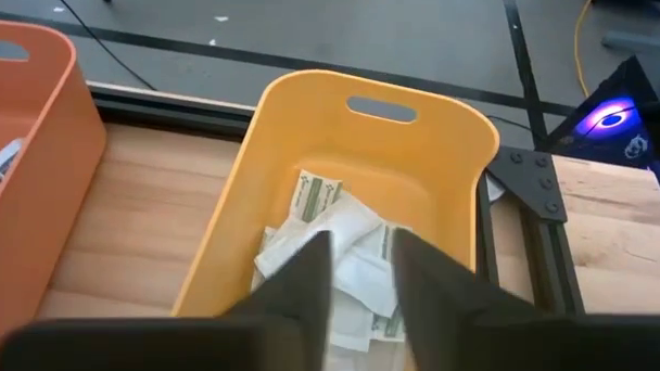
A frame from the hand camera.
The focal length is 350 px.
I'm wondering how far the surface at [390, 54] is from the yellow bin at pixel [366, 128]. A rough figure will do. Tell me briefly.
=> approx 151 cm
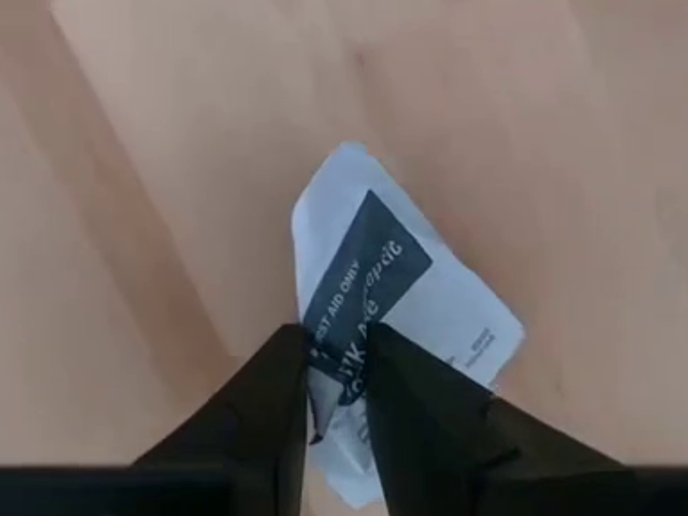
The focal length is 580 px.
I'm wondering how far the packet at pixel [397, 324] is from the surface at [290, 137]. A rough figure will do. Tell me briefly.
=> approx 4 cm
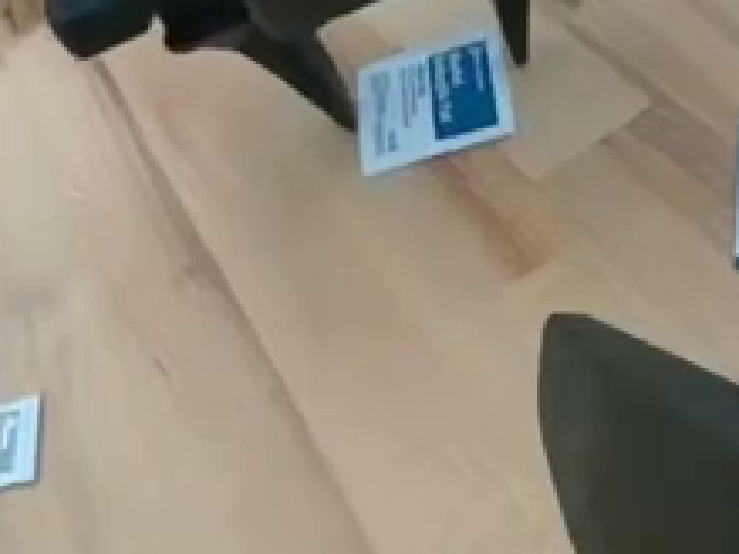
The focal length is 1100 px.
I'm wondering how far the packet at pixel [433, 99] is from the surface at [430, 471]. A rough figure will do. Tell me briefly.
=> approx 13 cm
